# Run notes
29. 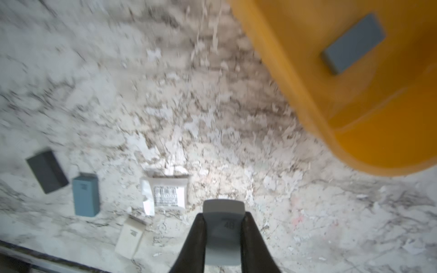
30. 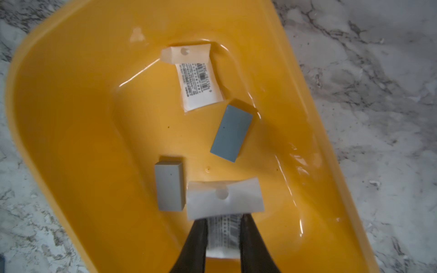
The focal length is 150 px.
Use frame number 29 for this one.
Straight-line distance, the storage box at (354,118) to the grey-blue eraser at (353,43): 6cm.
